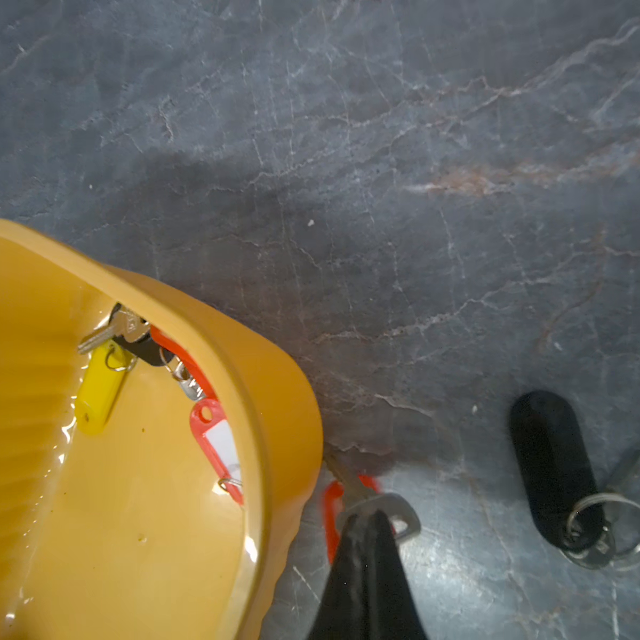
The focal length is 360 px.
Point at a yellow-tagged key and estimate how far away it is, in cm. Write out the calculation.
Pixel: (107, 369)
Opposite edges: (81, 430), (117, 345)
Span in the image = sqrt((117 - 81)^2 + (430 - 345)^2) = 92 px
Actual span: about 4.9 cm
Depth = focal length * actual span / span in the image = 360 * 4.9 / 92 = 19.2 cm
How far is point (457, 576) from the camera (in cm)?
13.4
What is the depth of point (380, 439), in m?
0.144
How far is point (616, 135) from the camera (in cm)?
12.3
